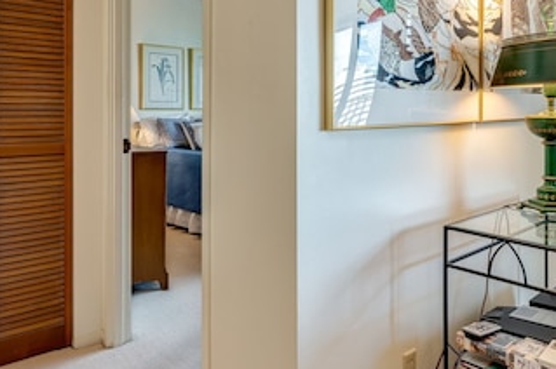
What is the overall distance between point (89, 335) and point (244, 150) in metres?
1.53

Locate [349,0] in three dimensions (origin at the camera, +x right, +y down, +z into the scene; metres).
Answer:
(0.20, -0.53, 1.30)

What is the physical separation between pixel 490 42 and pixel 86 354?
7.56 ft

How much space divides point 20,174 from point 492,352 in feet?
6.45

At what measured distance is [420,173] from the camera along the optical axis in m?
1.68

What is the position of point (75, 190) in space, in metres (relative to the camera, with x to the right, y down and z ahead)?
(-1.01, 0.03, 2.20)

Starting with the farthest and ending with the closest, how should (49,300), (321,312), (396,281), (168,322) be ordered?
1. (168,322)
2. (49,300)
3. (396,281)
4. (321,312)

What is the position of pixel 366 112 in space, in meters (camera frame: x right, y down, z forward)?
(0.26, -0.22, 1.40)

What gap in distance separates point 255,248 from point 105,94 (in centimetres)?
127

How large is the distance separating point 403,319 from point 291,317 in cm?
53

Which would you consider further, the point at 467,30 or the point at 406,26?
the point at 467,30

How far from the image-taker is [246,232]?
142 centimetres

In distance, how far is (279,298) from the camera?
1.34 m

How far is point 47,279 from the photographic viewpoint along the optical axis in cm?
217

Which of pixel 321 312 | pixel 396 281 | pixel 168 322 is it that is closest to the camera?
pixel 321 312

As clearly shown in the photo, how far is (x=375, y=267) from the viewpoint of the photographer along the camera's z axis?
1.54 m

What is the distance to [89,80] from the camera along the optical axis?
2153 millimetres

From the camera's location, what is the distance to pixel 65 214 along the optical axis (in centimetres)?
219

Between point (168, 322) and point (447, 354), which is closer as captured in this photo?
point (447, 354)

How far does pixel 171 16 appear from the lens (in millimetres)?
5099

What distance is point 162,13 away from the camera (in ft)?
16.4

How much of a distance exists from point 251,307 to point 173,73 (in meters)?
4.30

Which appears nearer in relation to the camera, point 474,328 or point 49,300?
point 474,328
